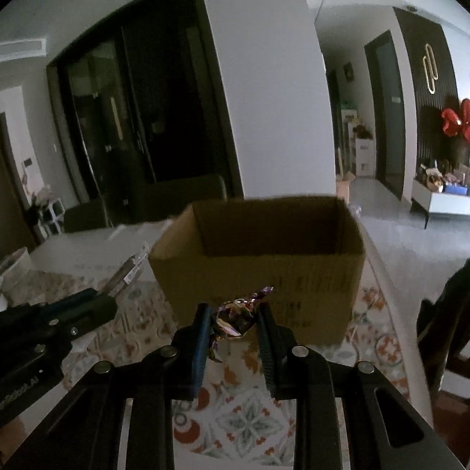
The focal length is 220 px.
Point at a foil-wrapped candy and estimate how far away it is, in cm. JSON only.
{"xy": [234, 317], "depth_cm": 11.5}
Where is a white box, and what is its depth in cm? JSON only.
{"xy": [365, 145], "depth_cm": 263.0}
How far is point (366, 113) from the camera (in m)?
2.527
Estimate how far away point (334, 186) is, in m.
1.266
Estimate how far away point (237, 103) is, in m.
1.090
